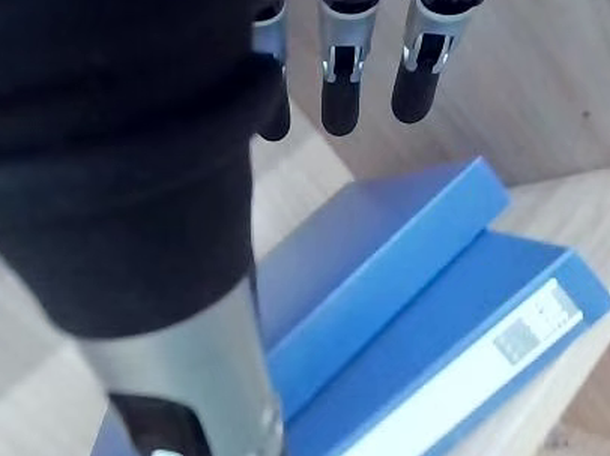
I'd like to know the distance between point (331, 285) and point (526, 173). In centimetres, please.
Approx. 20.8 centimetres.
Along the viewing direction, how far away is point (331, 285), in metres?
Approx. 0.285 metres.
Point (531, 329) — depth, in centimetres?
Approx. 22.4 centimetres.
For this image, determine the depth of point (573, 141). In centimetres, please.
Approx. 33.5 centimetres.
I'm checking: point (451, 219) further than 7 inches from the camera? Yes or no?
Yes.
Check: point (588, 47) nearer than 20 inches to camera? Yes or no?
Yes.
